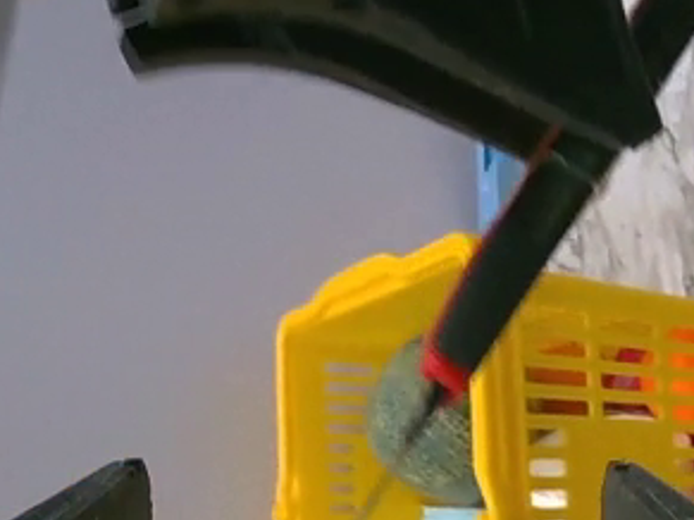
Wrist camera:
Input: Work out how far the point at column 618, row 435 is from the camera's viewpoint. Report lengths in mm.
Output: roughly 478 millimetres
Input: Tell me if the point at column 523, row 442 is beyond 940 millimetres from the camera. (Y/N)
Output: N
Input: Please give distance of the point at column 471, row 172 from the point at column 480, row 318. Report lengths in mm.
Output: roughly 688 millimetres
Input: Compare the depth of the point at column 673, row 27 and the point at column 327, row 254. Which is farther?
Output: the point at column 327, row 254
Input: In this photo, does the point at column 471, row 172 lie less than 1700 millimetres from the point the shot was taken from? (Y/N)
Output: Y
